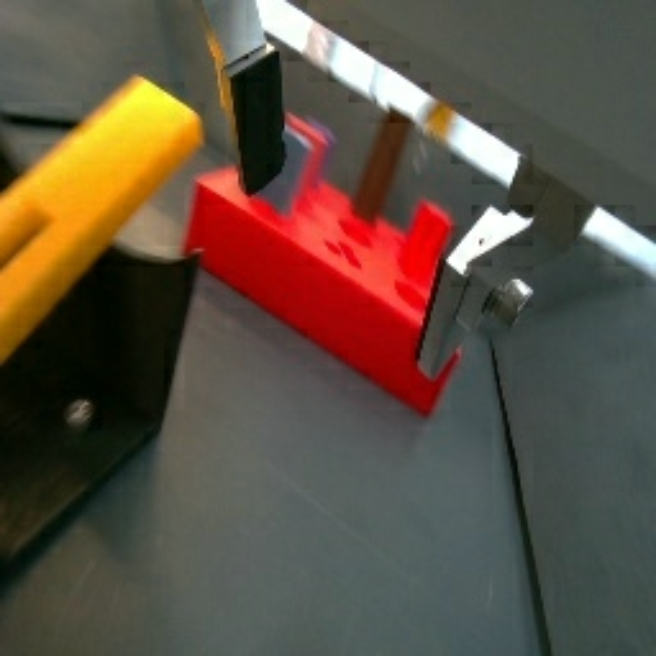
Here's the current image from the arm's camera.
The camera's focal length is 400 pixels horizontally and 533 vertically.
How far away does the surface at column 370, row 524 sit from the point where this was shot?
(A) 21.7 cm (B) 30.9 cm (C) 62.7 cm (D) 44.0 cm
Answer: A
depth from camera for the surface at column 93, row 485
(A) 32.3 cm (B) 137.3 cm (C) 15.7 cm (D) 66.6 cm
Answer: C
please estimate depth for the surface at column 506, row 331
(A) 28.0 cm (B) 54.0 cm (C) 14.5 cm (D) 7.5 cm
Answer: B
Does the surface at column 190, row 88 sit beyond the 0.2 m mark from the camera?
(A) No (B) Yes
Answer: B
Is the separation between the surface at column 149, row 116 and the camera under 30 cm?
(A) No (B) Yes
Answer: B
